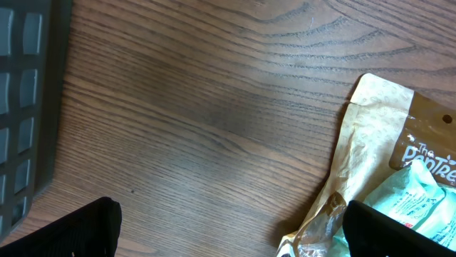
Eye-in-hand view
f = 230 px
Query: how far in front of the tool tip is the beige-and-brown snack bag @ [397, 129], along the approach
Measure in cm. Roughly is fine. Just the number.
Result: 10
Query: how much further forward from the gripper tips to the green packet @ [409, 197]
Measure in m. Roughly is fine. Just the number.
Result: 0.05
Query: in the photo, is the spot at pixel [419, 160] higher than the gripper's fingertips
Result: yes
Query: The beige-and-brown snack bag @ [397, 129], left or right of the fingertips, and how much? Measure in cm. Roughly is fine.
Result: right by 14
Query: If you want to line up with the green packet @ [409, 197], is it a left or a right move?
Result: right
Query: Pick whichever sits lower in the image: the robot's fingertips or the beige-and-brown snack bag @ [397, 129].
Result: the robot's fingertips
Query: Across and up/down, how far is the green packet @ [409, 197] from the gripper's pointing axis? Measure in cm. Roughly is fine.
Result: right by 13, down by 4
